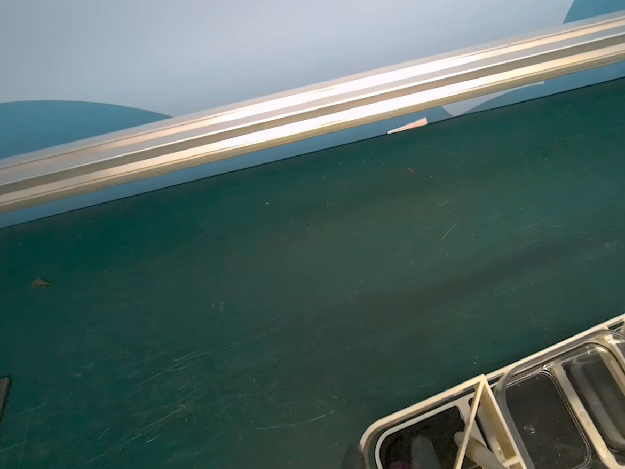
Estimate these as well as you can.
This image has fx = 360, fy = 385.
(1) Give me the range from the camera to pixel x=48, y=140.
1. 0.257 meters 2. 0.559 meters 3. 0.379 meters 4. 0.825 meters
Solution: 3
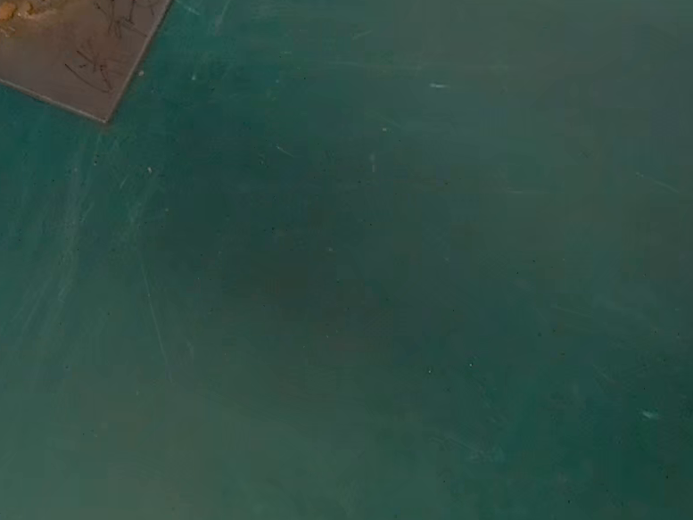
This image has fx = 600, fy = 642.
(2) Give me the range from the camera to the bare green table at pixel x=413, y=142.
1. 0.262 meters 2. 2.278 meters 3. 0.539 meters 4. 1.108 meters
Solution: 1
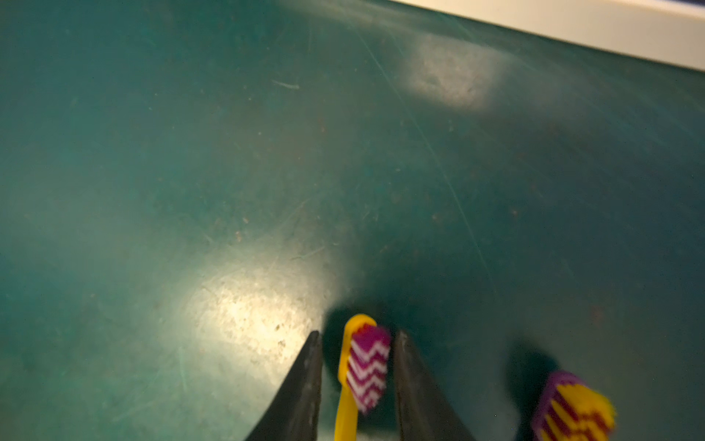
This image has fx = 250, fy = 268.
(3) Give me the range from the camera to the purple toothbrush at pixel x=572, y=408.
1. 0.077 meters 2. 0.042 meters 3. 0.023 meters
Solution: 1
